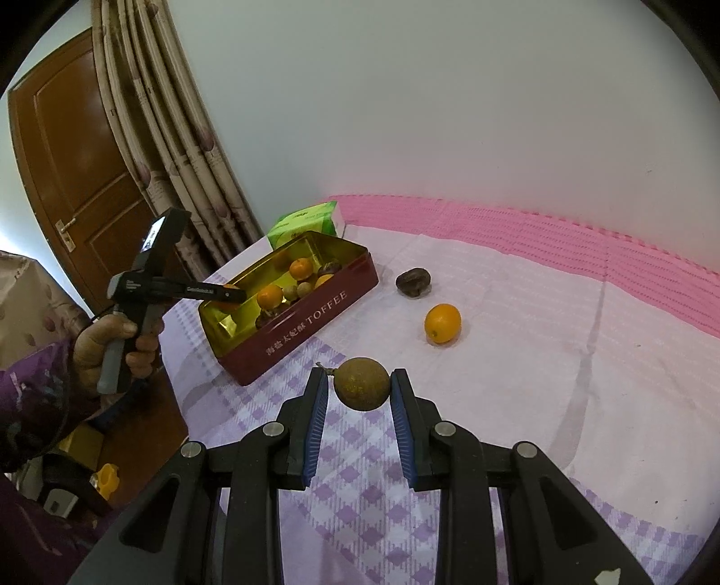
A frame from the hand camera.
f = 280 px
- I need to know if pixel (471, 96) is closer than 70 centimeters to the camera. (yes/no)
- yes
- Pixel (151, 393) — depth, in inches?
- Measured from the camera, pixel (151, 393) is 45.6 inches away.
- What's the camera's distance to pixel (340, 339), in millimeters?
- From the lens, pixel (340, 339) is about 317 millimeters away.
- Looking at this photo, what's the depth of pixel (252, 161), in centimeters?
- Looking through the camera, pixel (252, 161) is about 94.7 centimeters away.
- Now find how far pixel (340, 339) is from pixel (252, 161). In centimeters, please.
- The Euclidean distance from pixel (252, 161) to pixel (340, 339) measures 96.8 centimeters.
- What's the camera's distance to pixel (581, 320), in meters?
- The distance between the lens and pixel (581, 320) is 0.224 meters.
